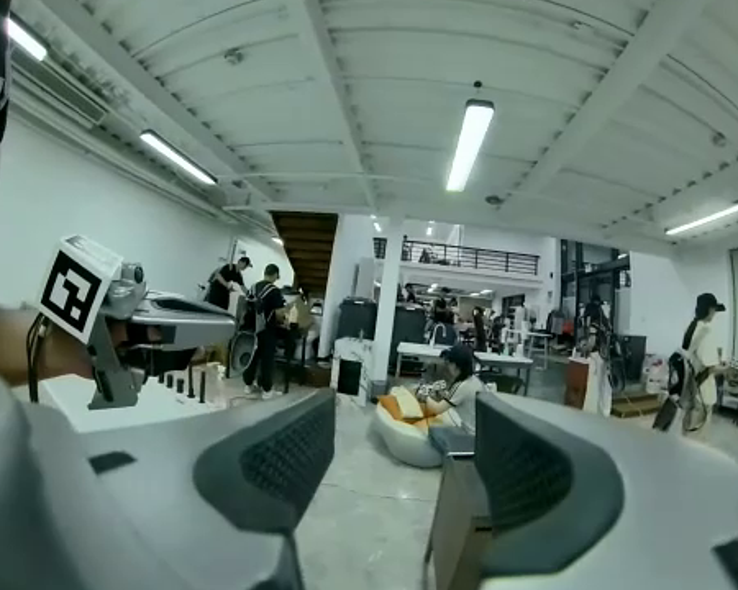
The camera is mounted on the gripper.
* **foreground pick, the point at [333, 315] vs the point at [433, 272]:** The point at [333, 315].
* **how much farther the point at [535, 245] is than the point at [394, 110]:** 2.63 meters.
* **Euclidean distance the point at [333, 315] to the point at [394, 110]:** 2.94 meters.
